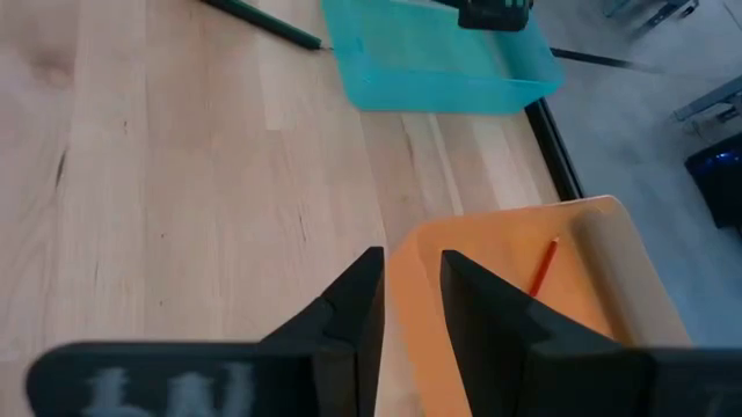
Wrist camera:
Question: Rotating the image by a half turn, which half holds the red pencil near (542, 270), right or left?
(1) left
(2) right
Answer: (1)

Question: From the camera's view, is it false that the red pencil near (542, 270) is to the left of the gripper?
(1) yes
(2) no
Answer: (1)

